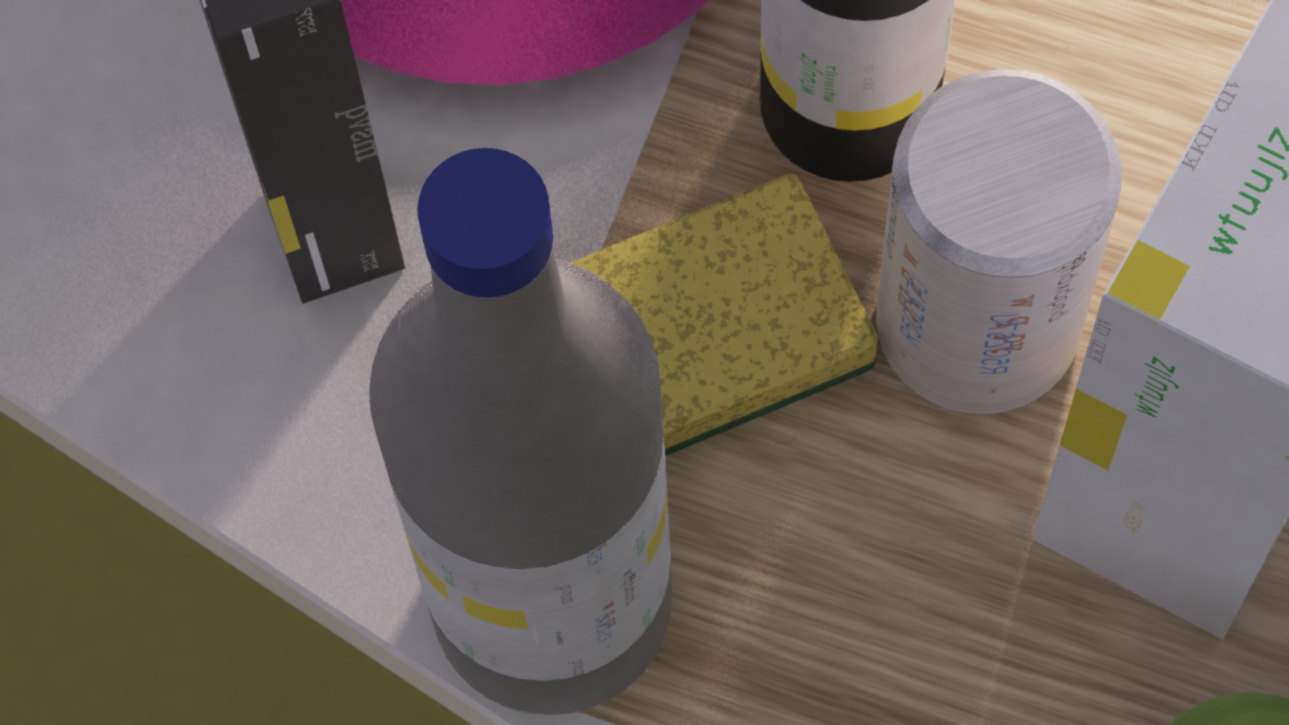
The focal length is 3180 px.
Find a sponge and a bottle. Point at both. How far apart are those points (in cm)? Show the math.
Sponge: at (740, 309), depth ≈ 100.8 cm
Bottle: at (525, 449), depth ≈ 79.3 cm
Gap in the image plane ≈ 7.1 cm
Depth gap = 100.8 - 79.3 = 21.5 cm
Distance = sqrt(gap in the image plane^2 + depth gap^2) = sqrt(7.1^2 + 21.5^2) = 22.6 cm
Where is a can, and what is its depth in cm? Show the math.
Location: (994, 239)
Edge pixels: (886, 218), (1099, 265)
Span in the image = sqrt((1099 - 886)^2 + (265 - 218)^2) = 218 px
Real span ≈ 6.4 cm
Distance from the camera = focal length * real span / span in the image = 3180 * 6.4 / 218 = 93.4 cm
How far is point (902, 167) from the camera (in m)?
0.919
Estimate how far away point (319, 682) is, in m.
1.934
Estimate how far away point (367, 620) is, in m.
1.000
